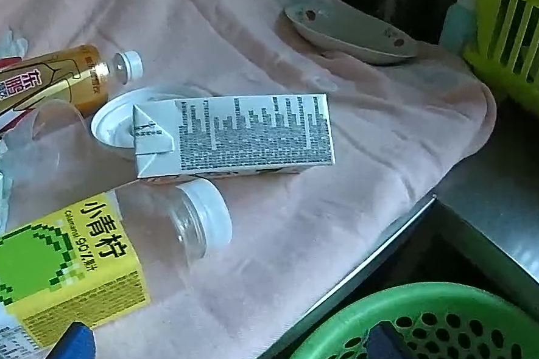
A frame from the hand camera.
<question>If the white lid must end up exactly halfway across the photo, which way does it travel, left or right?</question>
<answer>right</answer>
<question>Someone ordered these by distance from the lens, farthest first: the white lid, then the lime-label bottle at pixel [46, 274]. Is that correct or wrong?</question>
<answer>correct</answer>
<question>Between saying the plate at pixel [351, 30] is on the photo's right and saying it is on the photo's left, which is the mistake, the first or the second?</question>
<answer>the second</answer>
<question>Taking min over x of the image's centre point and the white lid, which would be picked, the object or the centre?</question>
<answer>the object</answer>
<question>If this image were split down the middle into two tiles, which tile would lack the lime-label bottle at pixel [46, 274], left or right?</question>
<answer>right</answer>
